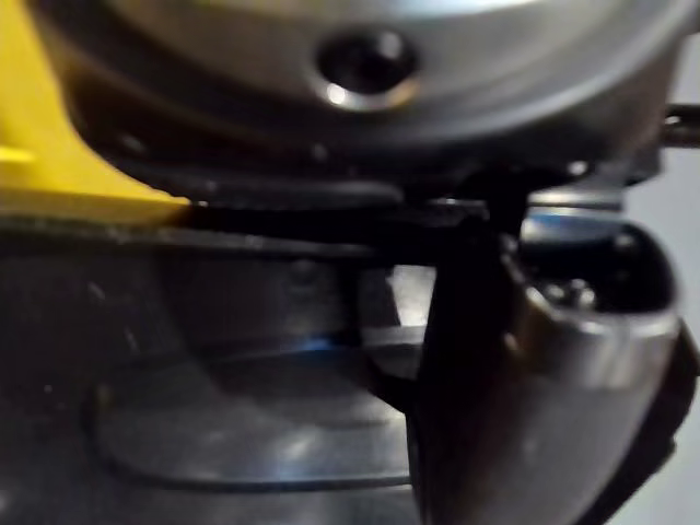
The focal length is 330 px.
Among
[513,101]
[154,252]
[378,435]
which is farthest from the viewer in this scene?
[378,435]

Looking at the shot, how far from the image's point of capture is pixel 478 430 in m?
0.06

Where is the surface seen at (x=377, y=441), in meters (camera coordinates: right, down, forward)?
(0.005, 0.057, 0.116)

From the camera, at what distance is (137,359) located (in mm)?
107

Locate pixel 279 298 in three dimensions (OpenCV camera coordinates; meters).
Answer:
(-0.024, 0.005, 0.094)

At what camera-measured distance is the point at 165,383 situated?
119 millimetres

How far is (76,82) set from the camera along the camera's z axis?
0.132ft

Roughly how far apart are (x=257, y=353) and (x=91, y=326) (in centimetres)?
4.8

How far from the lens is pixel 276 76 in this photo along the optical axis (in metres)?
0.04

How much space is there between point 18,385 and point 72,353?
1.9cm

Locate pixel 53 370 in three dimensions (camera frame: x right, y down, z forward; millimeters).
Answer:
(-92, 26, 95)

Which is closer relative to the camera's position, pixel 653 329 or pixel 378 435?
pixel 653 329

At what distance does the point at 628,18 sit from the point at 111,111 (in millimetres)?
63

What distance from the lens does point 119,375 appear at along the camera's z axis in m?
0.11

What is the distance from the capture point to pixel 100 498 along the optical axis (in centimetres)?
11.7

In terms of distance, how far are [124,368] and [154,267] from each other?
4.6 centimetres

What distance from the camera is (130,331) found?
9.5 cm

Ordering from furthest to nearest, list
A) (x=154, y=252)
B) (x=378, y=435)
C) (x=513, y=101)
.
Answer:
(x=378, y=435) → (x=154, y=252) → (x=513, y=101)

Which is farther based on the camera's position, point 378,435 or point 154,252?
point 378,435

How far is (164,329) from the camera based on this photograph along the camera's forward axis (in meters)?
0.10

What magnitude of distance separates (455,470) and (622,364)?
0.04 m

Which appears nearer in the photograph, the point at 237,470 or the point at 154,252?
the point at 154,252

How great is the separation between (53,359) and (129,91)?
94mm
